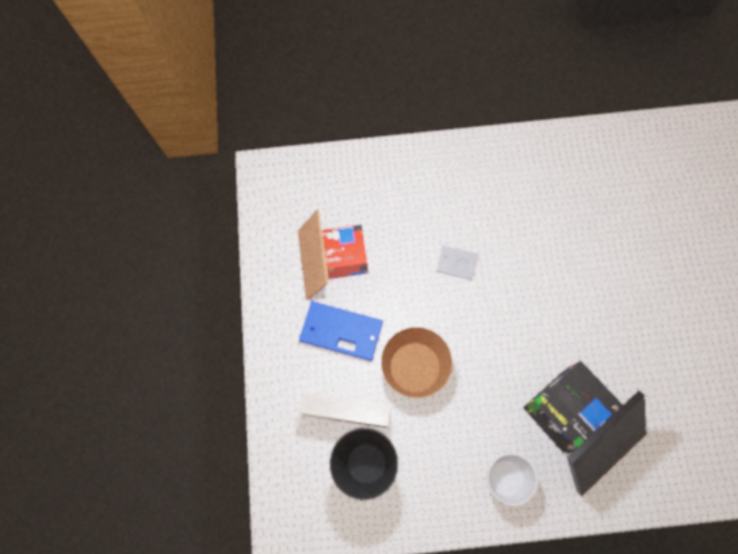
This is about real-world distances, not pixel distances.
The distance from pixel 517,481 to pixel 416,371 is 22.7 cm.
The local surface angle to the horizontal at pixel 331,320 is 0 degrees.
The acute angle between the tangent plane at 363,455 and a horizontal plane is 0 degrees.
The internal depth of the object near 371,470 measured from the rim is 9.5 cm.
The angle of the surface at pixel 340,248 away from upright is 90 degrees.
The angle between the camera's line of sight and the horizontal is 73 degrees.
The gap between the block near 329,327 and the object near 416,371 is 2.3 cm.
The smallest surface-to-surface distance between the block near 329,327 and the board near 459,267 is 12.3 cm.
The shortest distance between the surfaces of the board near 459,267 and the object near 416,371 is 12.0 cm.
